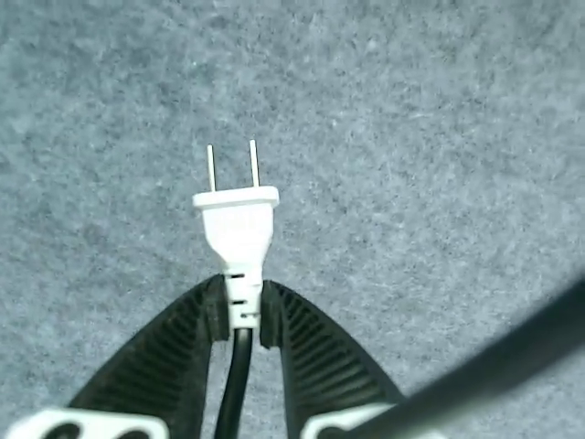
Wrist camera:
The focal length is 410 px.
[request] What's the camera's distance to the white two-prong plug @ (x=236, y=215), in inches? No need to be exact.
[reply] ~5 in
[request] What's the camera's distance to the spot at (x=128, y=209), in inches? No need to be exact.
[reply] ~7 in
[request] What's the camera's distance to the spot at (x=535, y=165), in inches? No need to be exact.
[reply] ~8 in
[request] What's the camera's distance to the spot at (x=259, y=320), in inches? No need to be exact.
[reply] ~5 in
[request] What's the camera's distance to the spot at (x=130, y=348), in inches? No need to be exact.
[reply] ~4 in
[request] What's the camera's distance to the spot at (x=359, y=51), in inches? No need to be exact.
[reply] ~7 in
